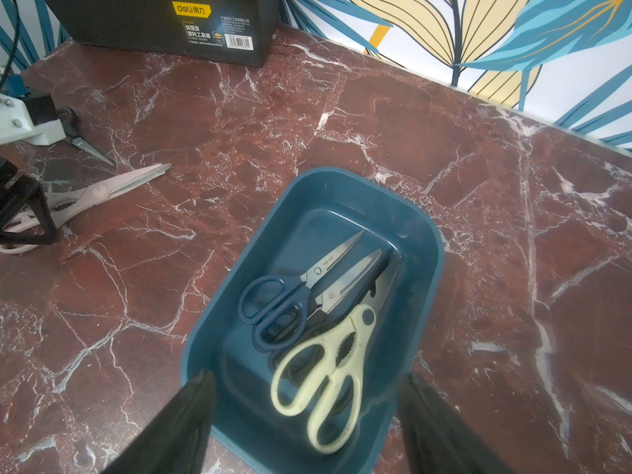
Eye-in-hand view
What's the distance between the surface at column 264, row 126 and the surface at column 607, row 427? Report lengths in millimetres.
491 mm
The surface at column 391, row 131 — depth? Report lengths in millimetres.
396 mm
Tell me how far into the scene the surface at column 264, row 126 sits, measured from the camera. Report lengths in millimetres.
385 mm
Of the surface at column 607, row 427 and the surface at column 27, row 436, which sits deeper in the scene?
the surface at column 607, row 427
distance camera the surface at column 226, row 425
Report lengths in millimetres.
204 mm
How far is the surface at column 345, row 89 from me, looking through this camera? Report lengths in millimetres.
424 mm
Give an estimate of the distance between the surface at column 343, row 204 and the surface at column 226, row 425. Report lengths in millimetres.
232 mm
